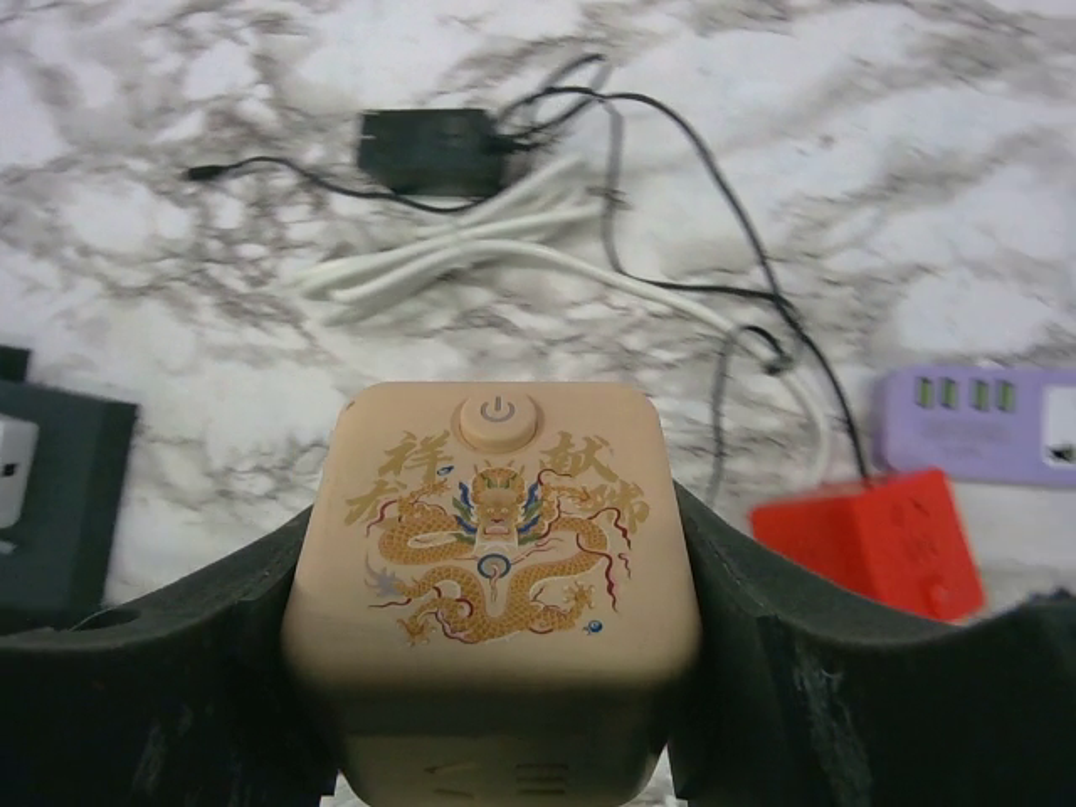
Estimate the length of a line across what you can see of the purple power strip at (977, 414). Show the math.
Actual span ≈ 4.8 cm
Edge pixels: (975, 479), (979, 368)
Apparent span = sqrt((979 - 975)^2 + (479 - 368)^2) = 111 px
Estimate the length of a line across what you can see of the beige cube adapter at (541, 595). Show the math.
Actual span ≈ 5.6 cm
Edge pixels: (291, 595), (693, 595)
Apparent span = 693 - 291 = 402 px
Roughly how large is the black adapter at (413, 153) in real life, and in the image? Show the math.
Actual span ≈ 8.0 cm
Edge pixels: (358, 153), (508, 153)
Apparent span = 508 - 358 = 150 px
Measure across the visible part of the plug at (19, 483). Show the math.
Actual span ≈ 6.3 cm
Edge pixels: (19, 421), (19, 518)
Apparent span = 518 - 421 = 97 px
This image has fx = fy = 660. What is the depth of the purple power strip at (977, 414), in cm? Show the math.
Depth = focal length * actual span / apparent span = 660 * 4.8 / 111 = 28.5 cm
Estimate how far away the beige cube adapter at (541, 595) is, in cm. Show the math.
Depth = focal length * actual span / apparent span = 660 * 5.6 / 402 = 9.2 cm
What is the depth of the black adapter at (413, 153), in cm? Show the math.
Depth = focal length * actual span / apparent span = 660 * 8.0 / 150 = 35.2 cm
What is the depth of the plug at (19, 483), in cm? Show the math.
Depth = focal length * actual span / apparent span = 660 * 6.3 / 97 = 42.9 cm
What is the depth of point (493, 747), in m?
0.09
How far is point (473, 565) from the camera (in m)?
0.09
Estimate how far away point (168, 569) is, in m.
0.41
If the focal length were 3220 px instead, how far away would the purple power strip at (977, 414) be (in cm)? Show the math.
Depth = focal length * actual span / apparent span = 3220 * 4.8 / 111 = 139.2 cm
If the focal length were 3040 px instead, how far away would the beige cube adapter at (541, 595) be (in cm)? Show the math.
Depth = focal length * actual span / apparent span = 3040 * 5.6 / 402 = 42.3 cm
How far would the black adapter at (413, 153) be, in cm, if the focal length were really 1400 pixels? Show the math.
Depth = focal length * actual span / apparent span = 1400 * 8.0 / 150 = 74.7 cm
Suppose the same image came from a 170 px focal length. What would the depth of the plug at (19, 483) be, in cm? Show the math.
Depth = focal length * actual span / apparent span = 170 * 6.3 / 97 = 11.0 cm
